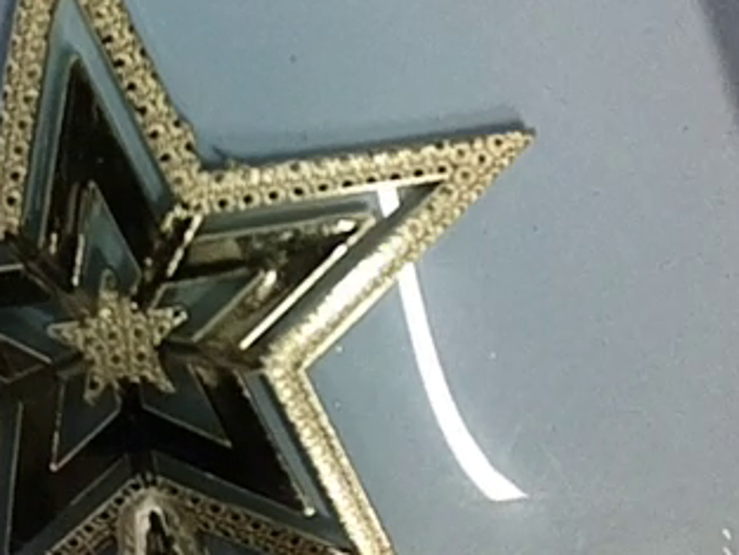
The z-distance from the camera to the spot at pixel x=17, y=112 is 0.074 m.
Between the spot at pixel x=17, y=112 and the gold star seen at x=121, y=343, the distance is 0.027 m.
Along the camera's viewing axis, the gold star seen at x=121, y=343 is 0.083 m out.
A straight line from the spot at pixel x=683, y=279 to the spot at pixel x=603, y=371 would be 0.016 m long.
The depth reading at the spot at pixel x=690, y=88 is 0.095 m.
